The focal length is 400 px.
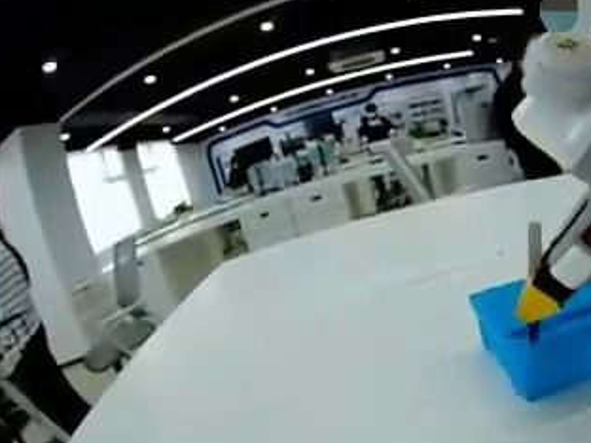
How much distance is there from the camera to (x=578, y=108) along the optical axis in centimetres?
16.3

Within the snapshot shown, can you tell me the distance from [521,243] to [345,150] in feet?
16.19

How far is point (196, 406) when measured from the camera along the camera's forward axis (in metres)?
0.44

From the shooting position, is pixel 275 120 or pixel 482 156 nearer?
pixel 482 156

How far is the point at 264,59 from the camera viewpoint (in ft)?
15.62

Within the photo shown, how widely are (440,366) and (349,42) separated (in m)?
5.46

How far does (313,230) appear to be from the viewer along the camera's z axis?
9.203 ft

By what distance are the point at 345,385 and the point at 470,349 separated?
131 millimetres

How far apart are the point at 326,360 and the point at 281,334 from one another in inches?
5.19

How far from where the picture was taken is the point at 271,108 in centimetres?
592.2

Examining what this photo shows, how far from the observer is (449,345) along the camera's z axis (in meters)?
0.37

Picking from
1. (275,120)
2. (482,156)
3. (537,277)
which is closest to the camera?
(537,277)

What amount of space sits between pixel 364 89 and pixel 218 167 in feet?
8.08

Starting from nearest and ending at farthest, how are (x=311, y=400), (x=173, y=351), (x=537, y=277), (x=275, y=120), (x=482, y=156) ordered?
(x=537, y=277) < (x=311, y=400) < (x=173, y=351) < (x=482, y=156) < (x=275, y=120)

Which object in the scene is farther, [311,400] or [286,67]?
[286,67]

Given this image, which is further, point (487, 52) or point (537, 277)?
point (487, 52)

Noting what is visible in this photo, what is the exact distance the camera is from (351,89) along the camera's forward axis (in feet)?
18.44

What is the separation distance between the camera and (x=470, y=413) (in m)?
0.26

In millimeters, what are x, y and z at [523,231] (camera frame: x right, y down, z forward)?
(394, 7, 618)

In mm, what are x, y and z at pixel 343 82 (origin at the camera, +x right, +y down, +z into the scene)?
(573, -2036, 5589)

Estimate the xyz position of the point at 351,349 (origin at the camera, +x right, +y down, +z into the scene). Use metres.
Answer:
(0.061, 0.144, 0.434)

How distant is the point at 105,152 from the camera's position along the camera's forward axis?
562.8 cm

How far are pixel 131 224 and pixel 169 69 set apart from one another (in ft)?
7.86
